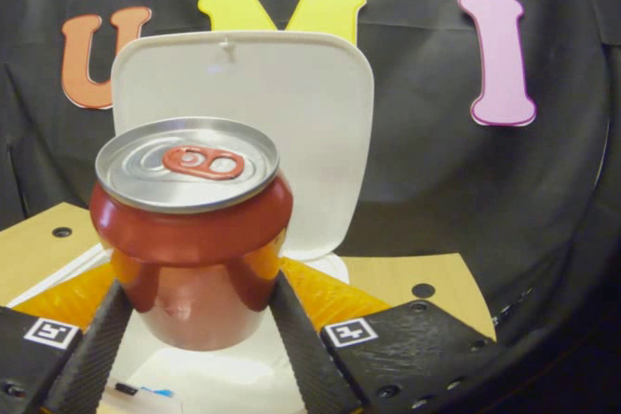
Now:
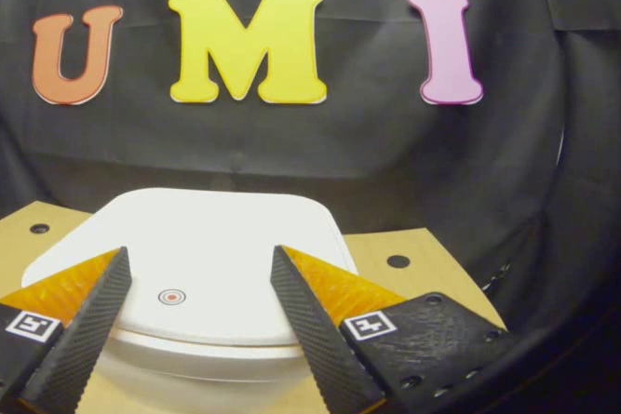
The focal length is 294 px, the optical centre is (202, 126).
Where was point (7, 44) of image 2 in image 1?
[37, 45]
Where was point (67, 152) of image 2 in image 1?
[95, 156]
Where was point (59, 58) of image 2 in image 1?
[87, 60]
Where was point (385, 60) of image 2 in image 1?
[434, 73]
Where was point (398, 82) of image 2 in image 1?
[448, 98]
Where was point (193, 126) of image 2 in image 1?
hidden
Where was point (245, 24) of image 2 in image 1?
[280, 28]
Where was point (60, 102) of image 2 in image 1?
[88, 106]
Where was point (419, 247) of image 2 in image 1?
[446, 273]
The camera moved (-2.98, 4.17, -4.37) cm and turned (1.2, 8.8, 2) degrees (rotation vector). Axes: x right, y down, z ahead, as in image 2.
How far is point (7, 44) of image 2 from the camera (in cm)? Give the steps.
Same point in image 1: (37, 45)
Lens distortion: too large to triangulate
Depth ≈ 76.9 cm
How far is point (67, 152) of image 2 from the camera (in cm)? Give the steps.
Same point in image 1: (95, 156)
Lens distortion: too large to triangulate
Depth ≈ 76.1 cm
